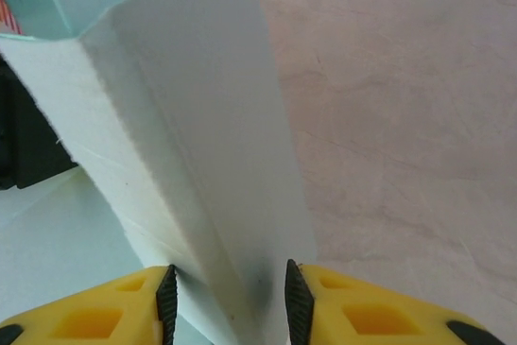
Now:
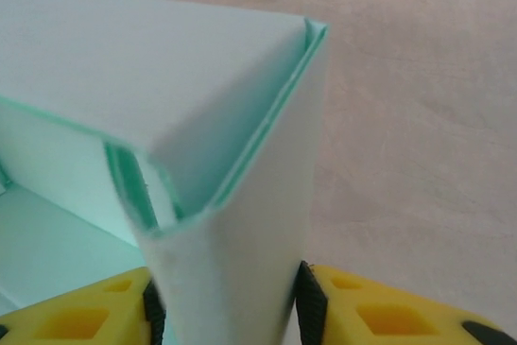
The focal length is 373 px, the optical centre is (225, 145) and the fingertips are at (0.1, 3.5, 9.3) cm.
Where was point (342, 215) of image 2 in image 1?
[454, 171]
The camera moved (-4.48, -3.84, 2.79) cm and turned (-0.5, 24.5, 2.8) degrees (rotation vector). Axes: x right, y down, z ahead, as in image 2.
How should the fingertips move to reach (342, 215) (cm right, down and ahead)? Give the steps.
Same point in image 1: (454, 171)
Lens distortion: small
Without the rotation = (454, 171) rotated by (0.5, -24.5, -2.8) degrees = (272, 158)
Parallax in x = 272 - 342 = -70 px
Pixels from centre = 272 - 225 = 47 px
Depth = (focal length · move right - pixels from centre · move ahead) / parallax = (373 · (-4.48) - 47 · 2.79) / (-70) = (-1671.04 - 131.13) / (-70) = -1802.17 / (-70) = 25.7 cm
Right of the camera = (x - centre x) · depth / focal length = (342 - 225) · 25.7 / 373 = 8.1 cm
Down from the camera = (y - centre y) · depth / focal length = (215 - 145) · 25.7 / 373 = 4.8 cm
Offset = (right, down, depth) - fingertips = (8.1, 4.8, 25.7) - (0.1, 3.5, 9.3) = (8.0, 1.3, 16.4) cm
Between the fingers? no
